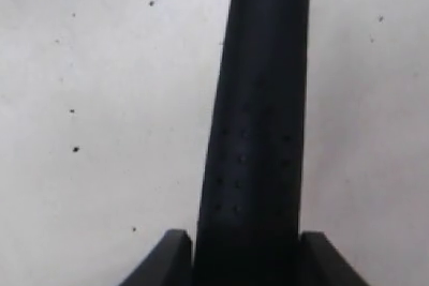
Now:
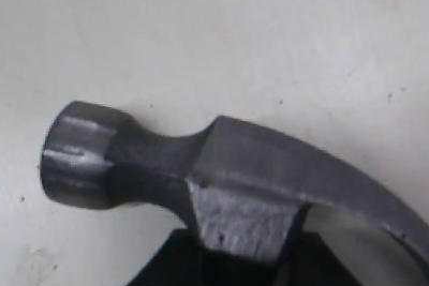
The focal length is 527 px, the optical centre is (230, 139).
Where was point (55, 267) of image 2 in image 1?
out of view
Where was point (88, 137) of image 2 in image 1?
out of view
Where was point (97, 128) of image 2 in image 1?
out of view
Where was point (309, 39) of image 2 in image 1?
out of view
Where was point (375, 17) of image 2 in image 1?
out of view
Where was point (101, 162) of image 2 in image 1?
out of view
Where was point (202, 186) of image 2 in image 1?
out of view
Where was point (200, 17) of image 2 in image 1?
out of view
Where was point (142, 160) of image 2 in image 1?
out of view
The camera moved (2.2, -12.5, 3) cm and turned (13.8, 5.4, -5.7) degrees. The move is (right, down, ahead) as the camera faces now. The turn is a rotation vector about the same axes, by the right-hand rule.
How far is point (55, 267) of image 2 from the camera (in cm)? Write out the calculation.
Match in image 1: out of view, so can't triangulate
Depth by eye ≈ 12.8 cm
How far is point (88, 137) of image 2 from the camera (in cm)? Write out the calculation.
Match in image 1: out of view, so can't triangulate
Depth by eye ≈ 11.7 cm
